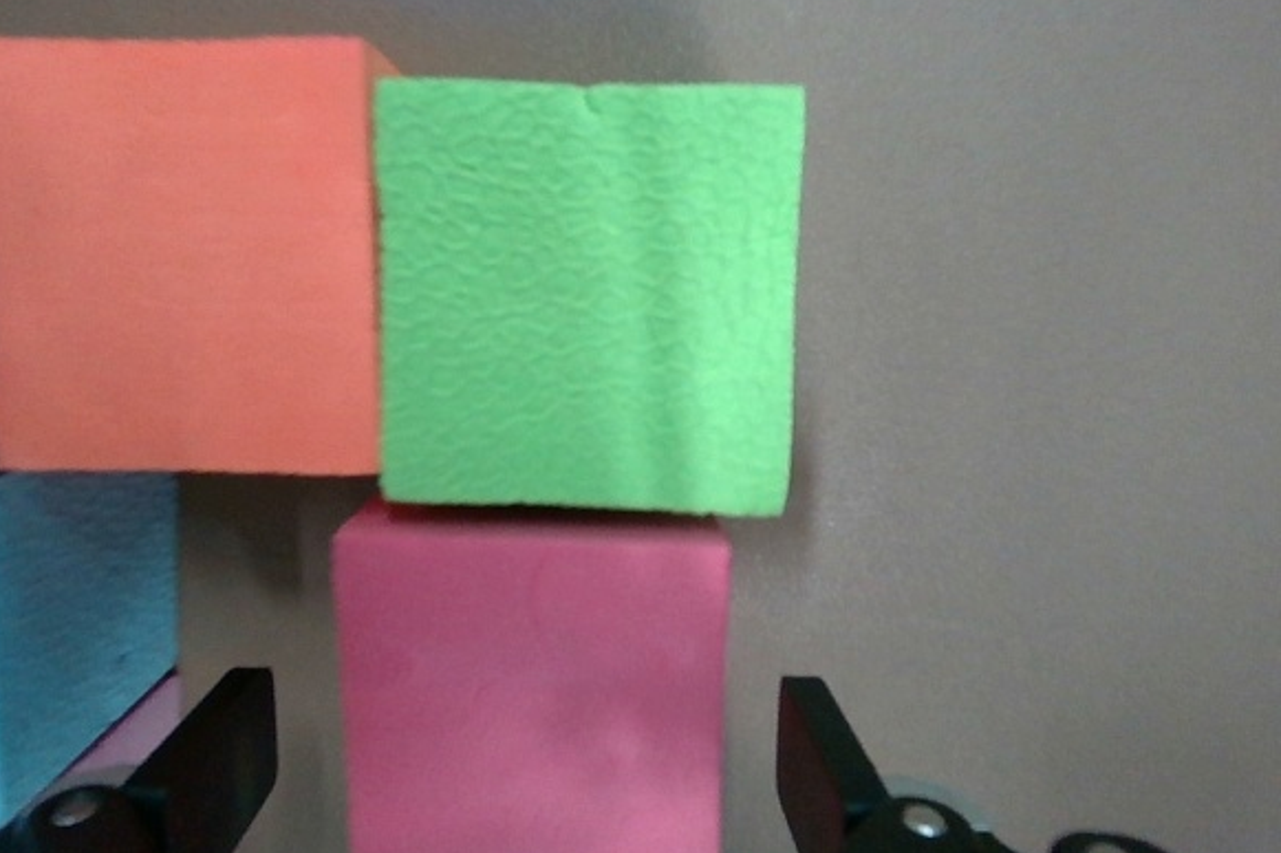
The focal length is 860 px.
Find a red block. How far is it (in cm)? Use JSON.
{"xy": [532, 706], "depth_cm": 13.0}
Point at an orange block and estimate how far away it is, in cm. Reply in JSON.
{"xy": [168, 258], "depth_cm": 11.9}
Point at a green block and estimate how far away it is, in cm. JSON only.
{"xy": [589, 292], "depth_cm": 11.9}
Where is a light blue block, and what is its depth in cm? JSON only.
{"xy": [14, 640], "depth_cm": 13.6}
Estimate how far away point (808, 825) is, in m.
0.13
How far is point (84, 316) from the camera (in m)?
0.12
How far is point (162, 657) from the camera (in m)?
0.19
